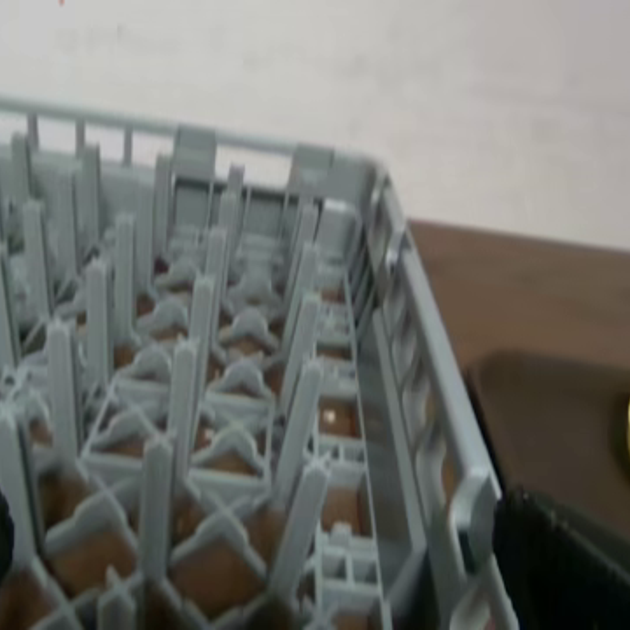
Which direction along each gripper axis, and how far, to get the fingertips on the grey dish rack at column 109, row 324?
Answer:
7.3 centimetres to the left, then 6.4 centimetres down, then 19.7 centimetres forward
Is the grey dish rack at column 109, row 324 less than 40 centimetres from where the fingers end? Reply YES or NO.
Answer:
YES
